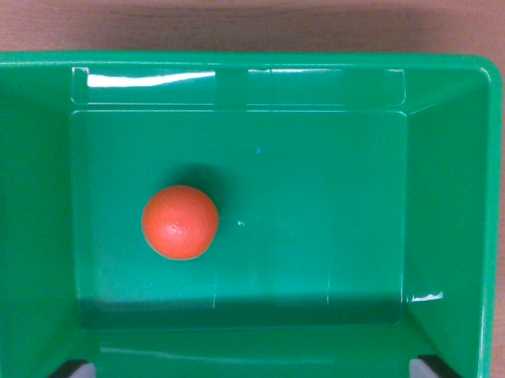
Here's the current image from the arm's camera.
To grasp the orange fruit at (180,222), what opening width is needed? Measure in cm. Digits only. 7.0
what is distance of the orange fruit at (180,222) to the camera
Measure in cm. Digits only. 43.8
Along the viewing direction, how far away is the green plastic bin at (442,197)? Measure in cm. Digits only. 44.4
